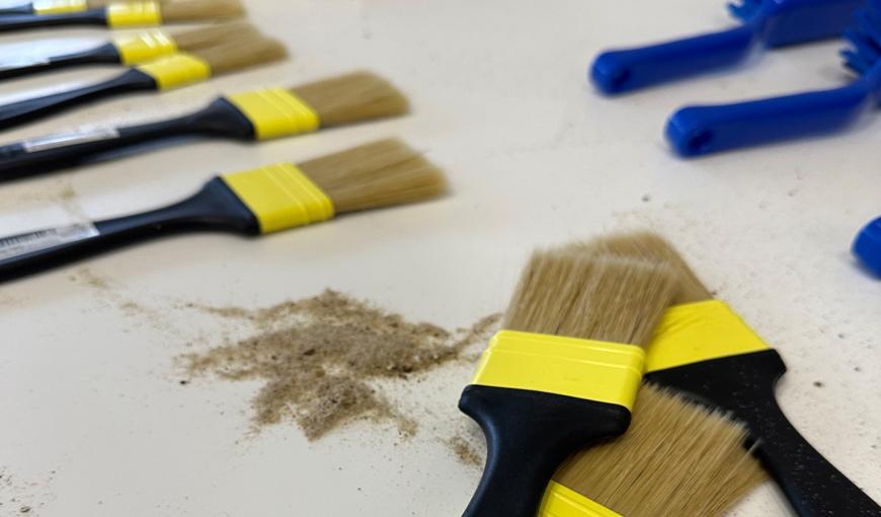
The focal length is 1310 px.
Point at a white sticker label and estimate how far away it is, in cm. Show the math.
Location: (68, 139)
Edges: (22, 146), (117, 131)
Apparent size = √((117 − 22)² + (146 − 131)²) = 96 px
Physical size ≈ 4.1 cm
Distance = focal length × physical size ÷ apparent size = 1310 × 4.1 ÷ 96 = 55.9 cm
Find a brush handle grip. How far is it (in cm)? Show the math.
Location: (766, 120)
Edges: (666, 136), (871, 101)
Apparent size = √((871 − 666)² + (136 − 101)²) = 208 px
Physical size ≈ 9.2 cm
Distance = focal length × physical size ÷ apparent size = 1310 × 9.2 ÷ 208 = 57.9 cm
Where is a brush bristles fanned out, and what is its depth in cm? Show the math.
Location: (591, 297)
Edges: (512, 297), (672, 293)
Apparent size = √((672 − 512)² + (297 − 293)²) = 160 px
Physical size ≈ 5.5 cm
Distance = focal length × physical size ÷ apparent size = 1310 × 5.5 ÷ 160 = 45.0 cm
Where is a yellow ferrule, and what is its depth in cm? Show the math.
Location: (562, 367)
Edges: (481, 359), (641, 375)
Apparent size = √((641 − 481)² + (375 − 359)²) = 161 px
Physical size ≈ 5.2 cm
Distance = focal length × physical size ÷ apparent size = 1310 × 5.2 ÷ 161 = 42.3 cm
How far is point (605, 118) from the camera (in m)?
0.62
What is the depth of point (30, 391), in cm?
44.5
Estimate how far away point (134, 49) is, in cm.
66.4
